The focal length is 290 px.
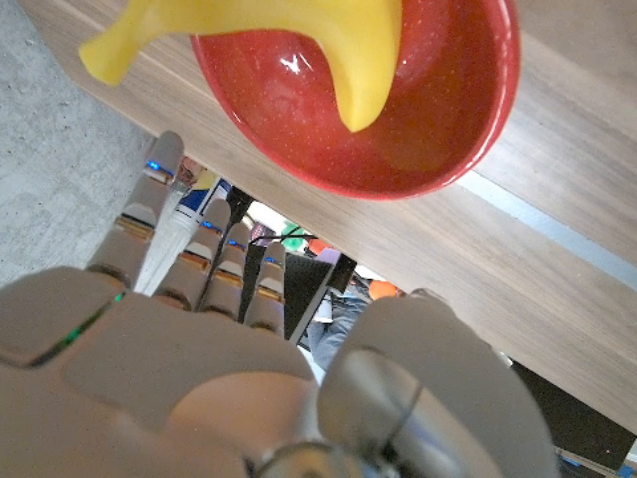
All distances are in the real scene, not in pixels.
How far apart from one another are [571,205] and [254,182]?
1.038 feet

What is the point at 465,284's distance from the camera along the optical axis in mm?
379

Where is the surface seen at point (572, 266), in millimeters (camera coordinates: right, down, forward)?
(198, 21, 272)

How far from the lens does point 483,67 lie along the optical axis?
12.6 centimetres

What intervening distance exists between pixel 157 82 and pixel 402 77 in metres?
0.269

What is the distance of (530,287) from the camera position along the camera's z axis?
12.77 inches

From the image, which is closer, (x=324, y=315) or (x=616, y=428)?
(x=616, y=428)

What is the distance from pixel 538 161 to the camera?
0.204 m

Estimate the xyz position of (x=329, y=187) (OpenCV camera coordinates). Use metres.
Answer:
(0.006, -0.035, 0.224)

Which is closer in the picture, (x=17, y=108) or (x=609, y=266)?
(x=609, y=266)

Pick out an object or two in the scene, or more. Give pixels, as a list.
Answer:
- yellow toy banana (309, 15)

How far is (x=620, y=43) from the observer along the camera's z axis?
14.4cm

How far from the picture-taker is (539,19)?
5.74 inches

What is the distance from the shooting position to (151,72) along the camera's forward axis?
11.52 inches

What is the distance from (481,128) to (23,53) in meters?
0.519

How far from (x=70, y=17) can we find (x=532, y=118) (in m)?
0.412

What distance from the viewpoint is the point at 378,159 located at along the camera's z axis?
20.5 cm

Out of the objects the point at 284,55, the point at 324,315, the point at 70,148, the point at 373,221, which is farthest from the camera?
the point at 324,315
